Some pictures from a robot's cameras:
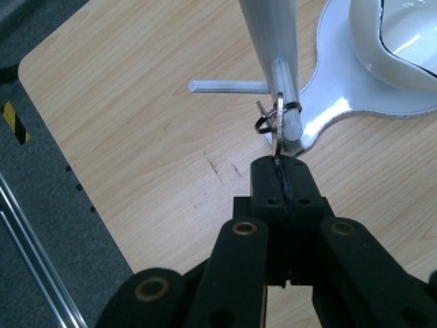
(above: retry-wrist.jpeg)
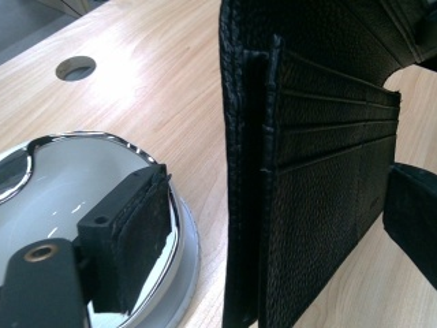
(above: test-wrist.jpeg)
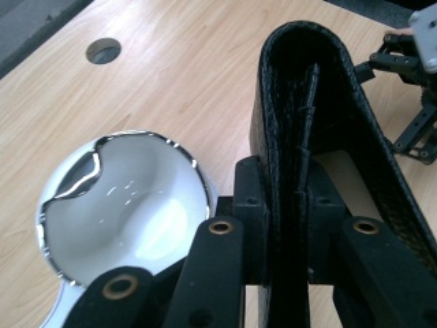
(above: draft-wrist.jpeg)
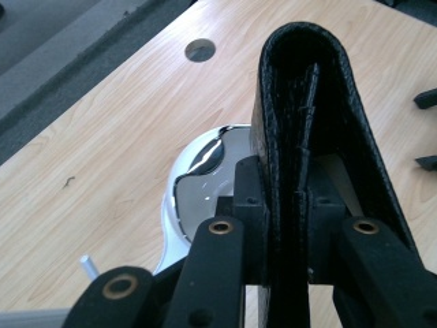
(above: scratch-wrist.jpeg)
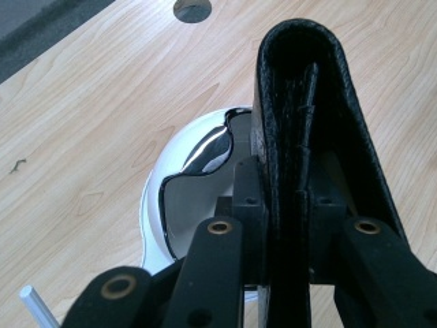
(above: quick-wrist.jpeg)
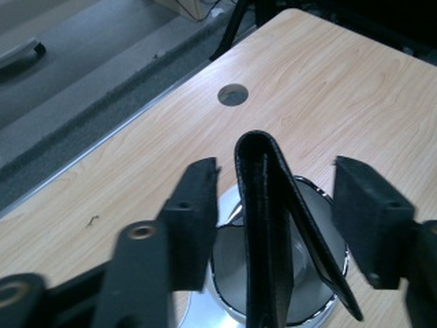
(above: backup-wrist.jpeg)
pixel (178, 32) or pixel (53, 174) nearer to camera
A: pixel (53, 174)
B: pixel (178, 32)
A: pixel (53, 174)
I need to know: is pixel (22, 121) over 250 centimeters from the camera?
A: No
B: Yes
A: No
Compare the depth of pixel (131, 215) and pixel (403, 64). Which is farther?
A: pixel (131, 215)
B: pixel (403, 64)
B: pixel (403, 64)
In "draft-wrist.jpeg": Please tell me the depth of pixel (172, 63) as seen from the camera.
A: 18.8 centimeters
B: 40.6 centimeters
B: 40.6 centimeters
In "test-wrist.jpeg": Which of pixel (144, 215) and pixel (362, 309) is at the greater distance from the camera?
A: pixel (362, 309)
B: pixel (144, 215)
A: pixel (362, 309)
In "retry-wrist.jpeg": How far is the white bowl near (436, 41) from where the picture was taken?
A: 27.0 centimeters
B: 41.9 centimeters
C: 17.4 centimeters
A: 27.0 centimeters
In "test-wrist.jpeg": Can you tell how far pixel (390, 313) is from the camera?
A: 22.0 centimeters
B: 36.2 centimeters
A: 22.0 centimeters
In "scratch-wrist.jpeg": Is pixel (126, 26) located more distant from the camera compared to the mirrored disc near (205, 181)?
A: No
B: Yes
B: Yes
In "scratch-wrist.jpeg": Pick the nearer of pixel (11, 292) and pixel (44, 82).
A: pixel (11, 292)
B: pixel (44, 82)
A: pixel (11, 292)
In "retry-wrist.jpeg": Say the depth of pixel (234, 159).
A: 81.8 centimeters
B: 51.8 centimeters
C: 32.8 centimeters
C: 32.8 centimeters
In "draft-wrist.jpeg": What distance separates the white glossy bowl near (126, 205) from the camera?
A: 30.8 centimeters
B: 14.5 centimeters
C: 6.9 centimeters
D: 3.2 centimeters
A: 30.8 centimeters
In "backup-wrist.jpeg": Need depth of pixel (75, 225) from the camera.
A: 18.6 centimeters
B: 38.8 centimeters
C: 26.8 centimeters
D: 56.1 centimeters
B: 38.8 centimeters
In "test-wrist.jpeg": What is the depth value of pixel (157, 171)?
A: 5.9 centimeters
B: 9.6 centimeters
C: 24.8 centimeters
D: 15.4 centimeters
B: 9.6 centimeters
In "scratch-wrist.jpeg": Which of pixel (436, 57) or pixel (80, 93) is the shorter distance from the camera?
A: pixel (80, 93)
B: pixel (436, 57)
B: pixel (436, 57)
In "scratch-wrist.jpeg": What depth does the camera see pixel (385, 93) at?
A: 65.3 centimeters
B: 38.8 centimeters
B: 38.8 centimeters
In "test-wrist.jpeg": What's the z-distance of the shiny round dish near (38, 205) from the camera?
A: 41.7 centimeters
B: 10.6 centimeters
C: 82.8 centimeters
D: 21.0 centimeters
D: 21.0 centimeters
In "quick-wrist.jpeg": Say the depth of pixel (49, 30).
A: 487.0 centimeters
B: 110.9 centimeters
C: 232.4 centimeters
B: 110.9 centimeters
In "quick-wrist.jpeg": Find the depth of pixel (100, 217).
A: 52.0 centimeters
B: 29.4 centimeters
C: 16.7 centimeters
B: 29.4 centimeters
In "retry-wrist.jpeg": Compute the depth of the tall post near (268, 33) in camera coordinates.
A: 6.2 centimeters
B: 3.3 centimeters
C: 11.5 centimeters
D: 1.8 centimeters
C: 11.5 centimeters
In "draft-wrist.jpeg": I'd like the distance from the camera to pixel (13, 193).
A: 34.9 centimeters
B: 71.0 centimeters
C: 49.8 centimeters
A: 34.9 centimeters
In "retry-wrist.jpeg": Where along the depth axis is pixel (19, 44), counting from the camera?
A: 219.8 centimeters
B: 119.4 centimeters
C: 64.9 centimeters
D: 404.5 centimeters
B: 119.4 centimeters
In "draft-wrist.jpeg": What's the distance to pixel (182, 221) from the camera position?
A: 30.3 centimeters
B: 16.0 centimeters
A: 30.3 centimeters
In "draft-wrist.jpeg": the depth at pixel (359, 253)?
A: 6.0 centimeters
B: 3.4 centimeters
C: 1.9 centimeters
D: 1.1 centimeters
A: 6.0 centimeters
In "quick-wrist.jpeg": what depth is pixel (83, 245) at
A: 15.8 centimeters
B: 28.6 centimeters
B: 28.6 centimeters
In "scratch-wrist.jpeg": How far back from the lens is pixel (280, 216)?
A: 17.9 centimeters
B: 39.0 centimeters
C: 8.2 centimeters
C: 8.2 centimeters
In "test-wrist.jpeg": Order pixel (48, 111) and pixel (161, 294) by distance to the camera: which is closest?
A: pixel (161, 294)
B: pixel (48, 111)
A: pixel (161, 294)
